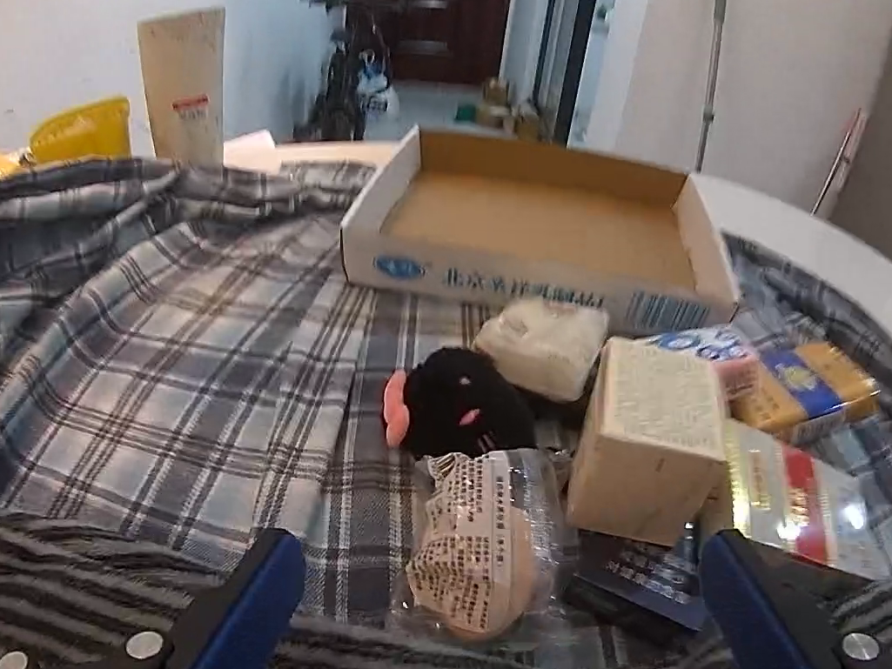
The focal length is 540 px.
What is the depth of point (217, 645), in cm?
6.6
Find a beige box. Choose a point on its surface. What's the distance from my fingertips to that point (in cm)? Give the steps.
Where the fingertips would meet: at (501, 524), depth ≈ 13.1 cm
Beige box: at (650, 459), depth ≈ 15.9 cm
Forward = object depth − fingertip depth = 15.9 − 13.1 = 2.8 cm
Right of the fingertips ≈ 4.6 cm
Down from the fingertips ≈ -1.2 cm
Straight-line distance = √(forward² + right² + down²) = √(2.8² + 4.6² + (-1.2)²) = 5.5 cm
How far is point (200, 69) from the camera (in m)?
0.342
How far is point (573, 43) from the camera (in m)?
2.154
